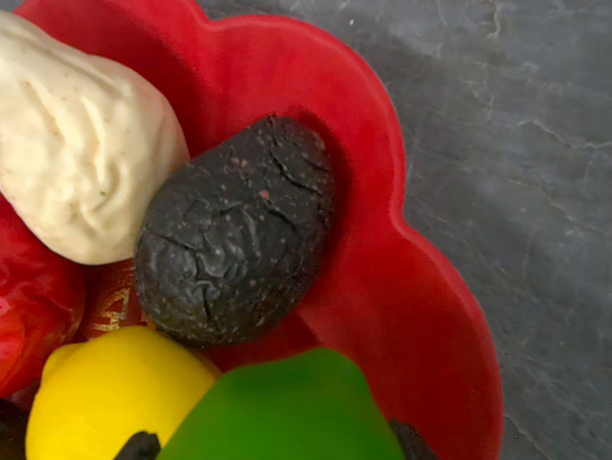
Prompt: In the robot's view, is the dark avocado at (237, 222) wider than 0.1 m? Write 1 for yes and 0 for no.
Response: 0

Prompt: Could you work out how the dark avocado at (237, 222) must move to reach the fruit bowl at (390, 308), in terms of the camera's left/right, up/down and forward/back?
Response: 0.047 m right, 0.025 m down and 0.009 m forward

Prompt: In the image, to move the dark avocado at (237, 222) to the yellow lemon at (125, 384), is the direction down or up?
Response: Down

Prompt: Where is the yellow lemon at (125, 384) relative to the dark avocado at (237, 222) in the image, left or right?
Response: Left

